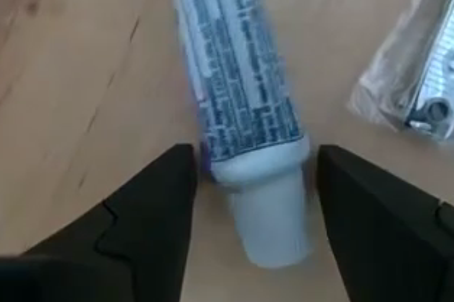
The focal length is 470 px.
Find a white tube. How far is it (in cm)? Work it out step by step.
Position in the image: (255, 139)
Opposite edges: (183, 57), (270, 28)
Span in the image = √((270 - 183)² + (57 - 28)²) = 92 px
Physical span ≈ 1.9 cm
Depth = focal length × physical span / span in the image = 470 × 1.9 / 92 = 9.7 cm
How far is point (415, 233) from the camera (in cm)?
6.5
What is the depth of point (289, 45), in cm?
11.3
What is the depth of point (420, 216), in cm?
7.0
